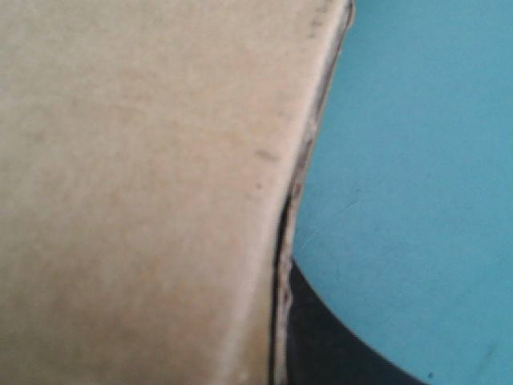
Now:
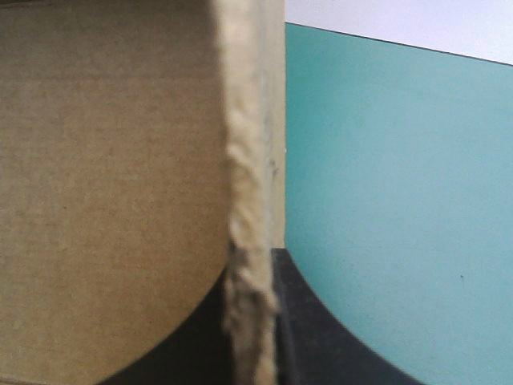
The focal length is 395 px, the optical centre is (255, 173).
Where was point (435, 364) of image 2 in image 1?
[466, 213]
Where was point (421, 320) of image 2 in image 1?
[459, 167]
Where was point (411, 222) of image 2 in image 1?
[470, 63]
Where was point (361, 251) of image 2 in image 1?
[404, 84]
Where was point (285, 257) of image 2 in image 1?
on the gripper
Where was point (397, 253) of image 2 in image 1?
[447, 93]
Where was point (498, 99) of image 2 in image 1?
out of view
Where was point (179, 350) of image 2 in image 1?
on the gripper
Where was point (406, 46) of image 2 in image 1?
out of view
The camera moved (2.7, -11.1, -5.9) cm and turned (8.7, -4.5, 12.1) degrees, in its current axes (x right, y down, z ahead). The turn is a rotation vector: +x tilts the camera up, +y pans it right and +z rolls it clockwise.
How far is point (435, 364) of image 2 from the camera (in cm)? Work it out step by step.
Match in image 1: (466, 213)
Lens distortion: small
Without the rotation = (466, 213) rotated by (-8.7, 4.5, -12.1) degrees = (523, 226)
Shift in y = 226 - 364 = -138 px
Pixels from centre = 226 - 173 = 53 px
Depth = (focal length * move down - pixels from centre * move ahead) / shift = (395 * (-11.1) - 53 * (-5.9)) / (-138) = (-4384.5 - (-312.7)) / (-138) = -4071.8 / (-138) = 29.5 cm
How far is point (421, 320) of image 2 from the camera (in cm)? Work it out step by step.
Match in image 1: (459, 167)
Lens distortion: small
Without the rotation = (459, 167) rotated by (-8.7, 4.5, -12.1) degrees = (500, 180)
Shift in y = 180 - 320 = -140 px
Pixels from centre = 180 - 173 = 7 px
Depth = (focal length * move down - pixels from centre * move ahead) / shift = (395 * (-11.1) - 7 * (-5.9)) / (-140) = (-4384.5 - (-41.3)) / (-140) = -4343.2 / (-140) = 31.0 cm
